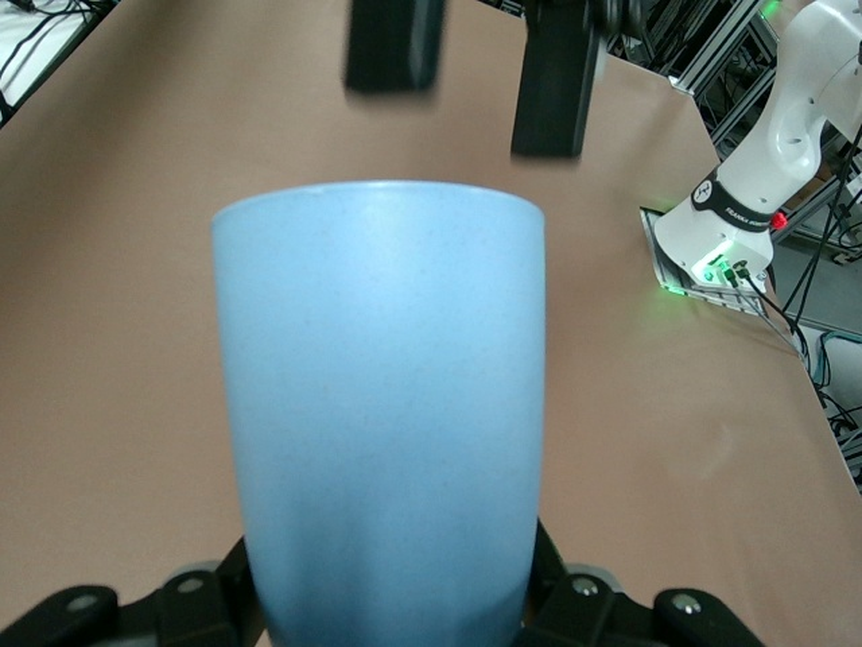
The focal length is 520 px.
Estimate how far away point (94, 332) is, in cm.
51.7
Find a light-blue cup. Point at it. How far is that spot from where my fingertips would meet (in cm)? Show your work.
Where the fingertips would meet: pixel (402, 526), depth ≈ 16.4 cm
Light-blue cup: pixel (381, 303), depth ≈ 9.2 cm
Forward = object depth − fingertip depth = 9.2 − 16.4 = -7.2 cm
Right of the fingertips ≈ 0.1 cm
Down from the fingertips ≈ -6.7 cm
Straight-line distance = √(forward² + right² + down²) = √((-7.2)² + 0.1² + (-6.7)²) = 9.8 cm
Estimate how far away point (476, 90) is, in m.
1.017
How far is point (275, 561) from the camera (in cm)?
10.5
